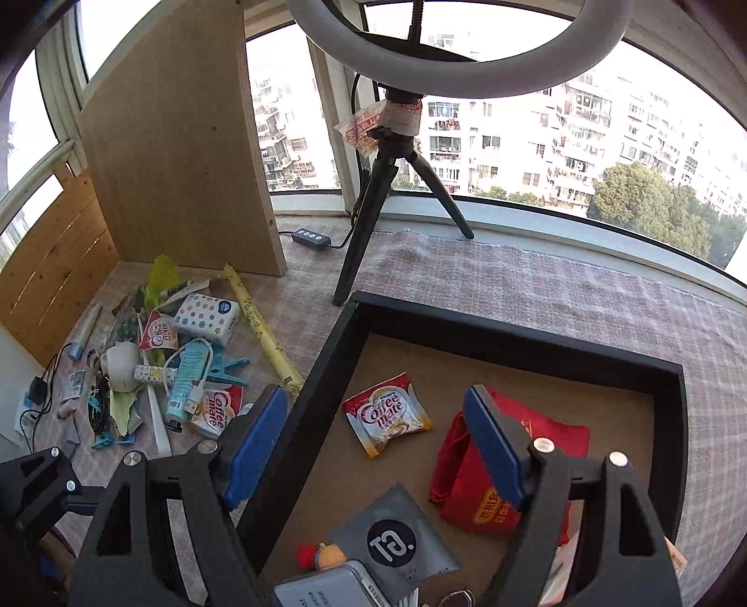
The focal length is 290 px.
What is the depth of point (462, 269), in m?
0.328
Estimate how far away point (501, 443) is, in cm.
7.5
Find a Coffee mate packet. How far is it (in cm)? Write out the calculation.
Location: (388, 413)
Edge pixels: (353, 431), (418, 400)
Size in the image = sqrt((418 - 353)^2 + (431 - 400)^2) = 72 px
Physical size: about 6.0 cm
Distance from the camera = focal length * physical size / size in the image = 290 * 6.0 / 72 = 24.2 cm
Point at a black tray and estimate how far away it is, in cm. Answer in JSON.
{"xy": [514, 336], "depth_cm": 21.6}
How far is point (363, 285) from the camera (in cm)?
33.0
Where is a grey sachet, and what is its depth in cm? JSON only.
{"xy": [392, 542], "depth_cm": 14.3}
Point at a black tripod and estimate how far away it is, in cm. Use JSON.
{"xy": [369, 224], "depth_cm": 26.5}
